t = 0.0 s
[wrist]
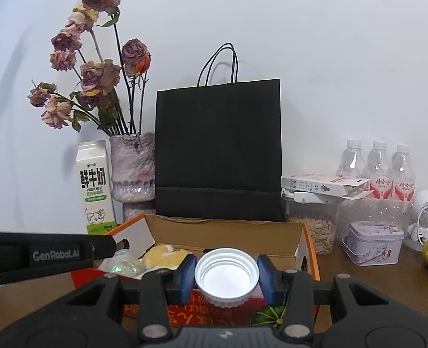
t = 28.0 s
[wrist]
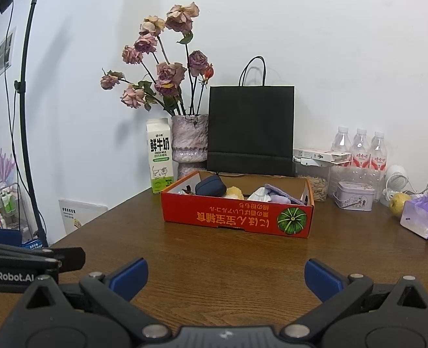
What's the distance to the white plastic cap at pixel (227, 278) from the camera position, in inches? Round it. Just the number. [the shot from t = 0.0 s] 5
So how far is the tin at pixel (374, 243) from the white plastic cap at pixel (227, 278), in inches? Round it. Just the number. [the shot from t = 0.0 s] 14
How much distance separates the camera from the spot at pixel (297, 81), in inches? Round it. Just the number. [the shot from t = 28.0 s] 28
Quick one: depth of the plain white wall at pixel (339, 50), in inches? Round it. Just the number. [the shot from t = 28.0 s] 25
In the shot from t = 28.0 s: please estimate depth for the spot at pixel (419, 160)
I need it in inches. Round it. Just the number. 24
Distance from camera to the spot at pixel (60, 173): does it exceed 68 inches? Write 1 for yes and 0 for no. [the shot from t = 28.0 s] 0
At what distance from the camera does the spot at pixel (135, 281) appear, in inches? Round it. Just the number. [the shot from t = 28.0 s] 4
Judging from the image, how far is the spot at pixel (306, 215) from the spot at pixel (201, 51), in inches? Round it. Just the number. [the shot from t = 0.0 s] 18
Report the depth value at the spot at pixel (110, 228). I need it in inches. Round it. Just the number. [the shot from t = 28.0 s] 21
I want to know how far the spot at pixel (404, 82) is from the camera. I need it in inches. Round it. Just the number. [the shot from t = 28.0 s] 23
